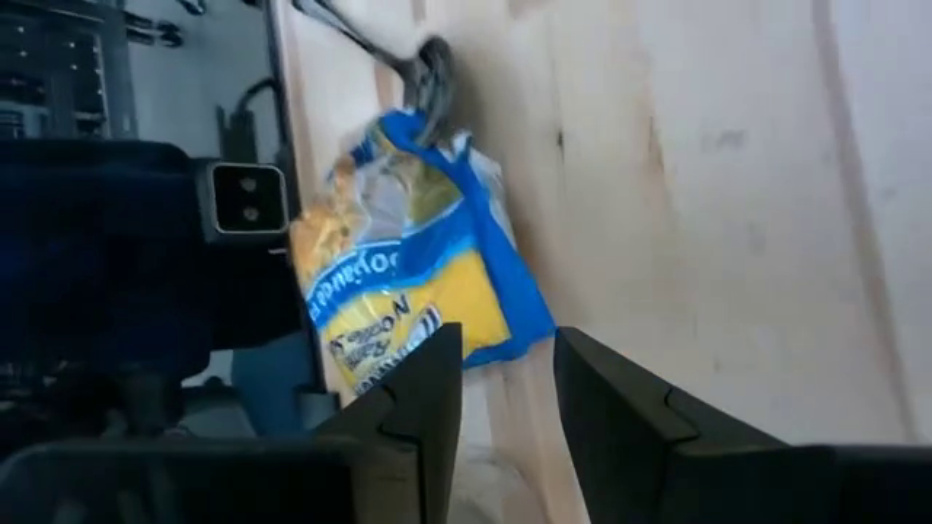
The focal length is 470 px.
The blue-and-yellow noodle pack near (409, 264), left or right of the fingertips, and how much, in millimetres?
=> 29 to the left
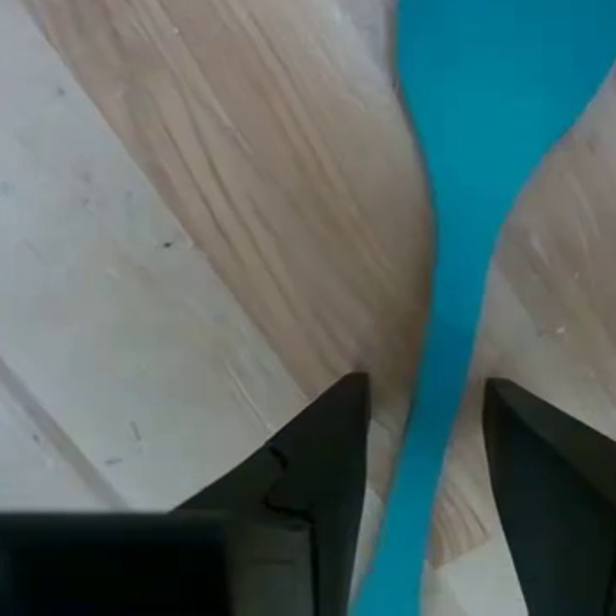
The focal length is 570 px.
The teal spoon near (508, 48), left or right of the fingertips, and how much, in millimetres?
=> 10 to the right
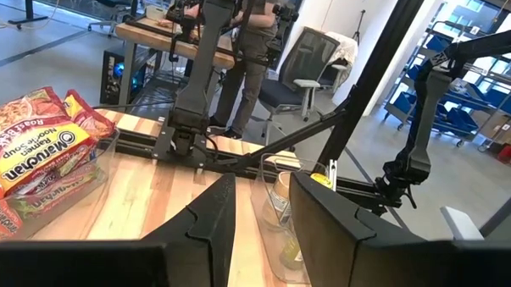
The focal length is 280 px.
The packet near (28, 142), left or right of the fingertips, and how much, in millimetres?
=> 304 to the left
